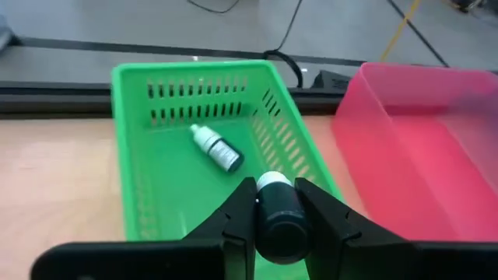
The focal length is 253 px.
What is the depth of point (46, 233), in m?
0.149
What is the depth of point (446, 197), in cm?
24.0
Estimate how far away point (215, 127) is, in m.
0.217
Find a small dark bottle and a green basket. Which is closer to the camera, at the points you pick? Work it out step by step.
Small dark bottle: pixel (278, 222), depth ≈ 7.2 cm
Green basket: pixel (194, 148), depth ≈ 20.2 cm
Compare the depths: 7.2 < 20.2
Answer: small dark bottle
